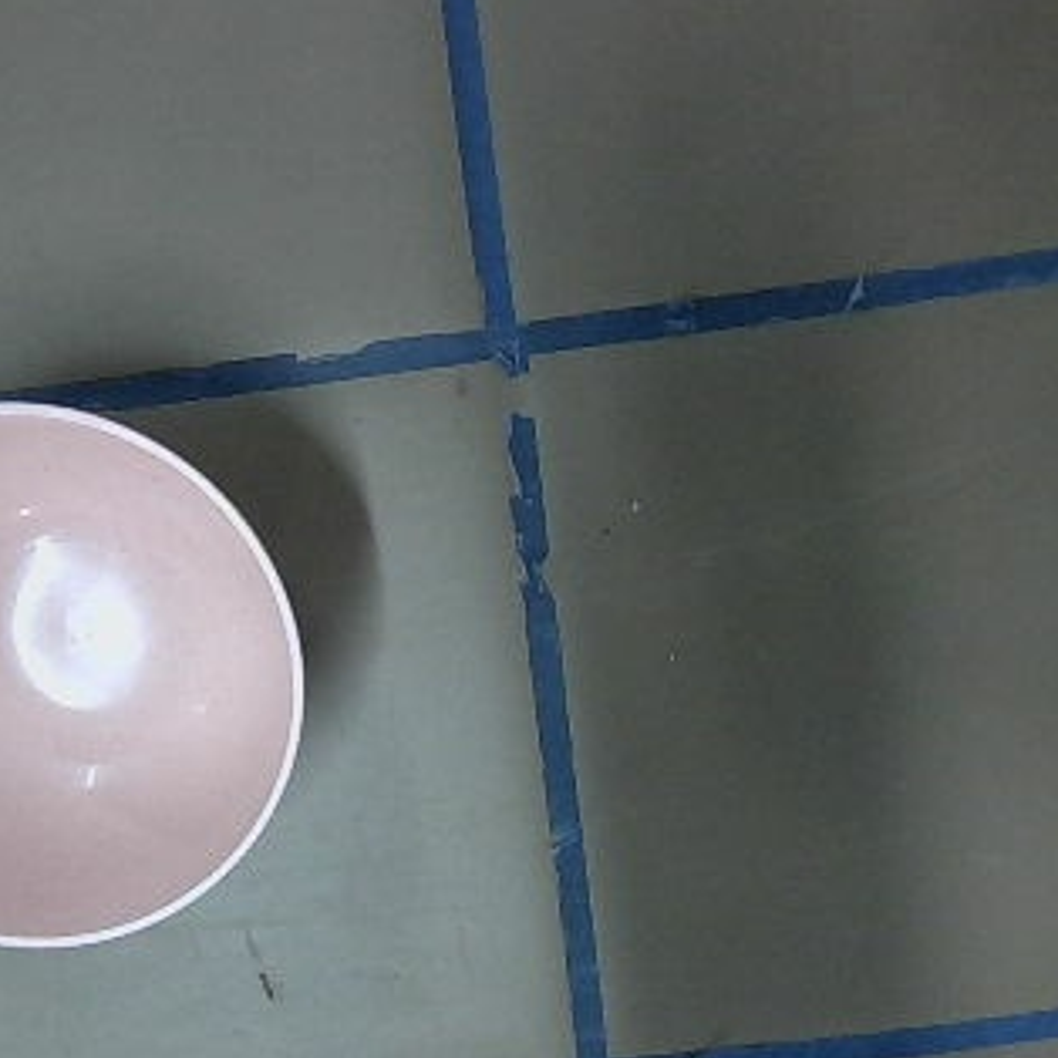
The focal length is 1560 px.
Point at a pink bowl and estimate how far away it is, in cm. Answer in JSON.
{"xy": [28, 651], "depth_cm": 47.6}
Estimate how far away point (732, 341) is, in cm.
46.4
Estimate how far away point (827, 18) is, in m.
0.45
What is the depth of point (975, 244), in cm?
45.7
